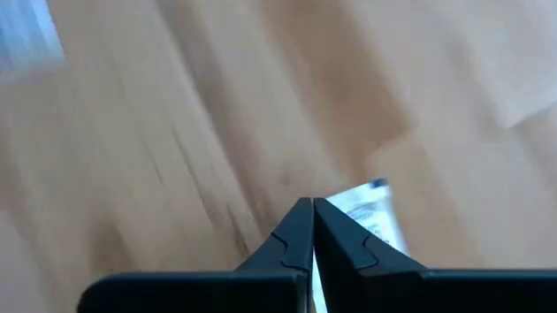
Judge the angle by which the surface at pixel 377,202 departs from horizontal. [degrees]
3°

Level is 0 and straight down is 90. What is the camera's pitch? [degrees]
83°

